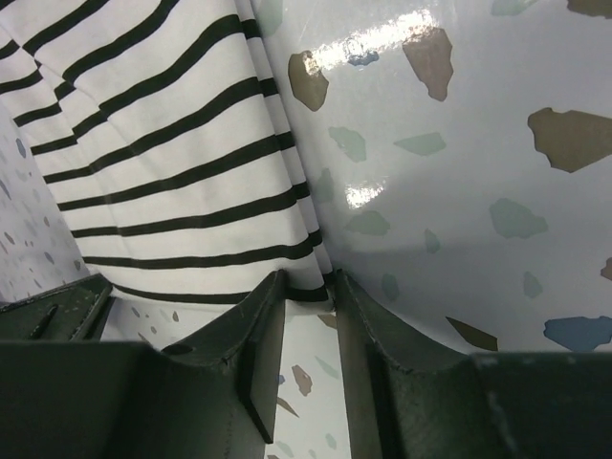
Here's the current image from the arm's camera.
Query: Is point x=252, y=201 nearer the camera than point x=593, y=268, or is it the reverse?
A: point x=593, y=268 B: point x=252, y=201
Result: A
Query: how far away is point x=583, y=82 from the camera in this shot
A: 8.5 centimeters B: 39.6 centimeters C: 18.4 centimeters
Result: A
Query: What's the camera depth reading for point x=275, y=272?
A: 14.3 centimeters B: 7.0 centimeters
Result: A
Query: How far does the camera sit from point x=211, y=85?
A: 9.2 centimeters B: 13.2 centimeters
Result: B
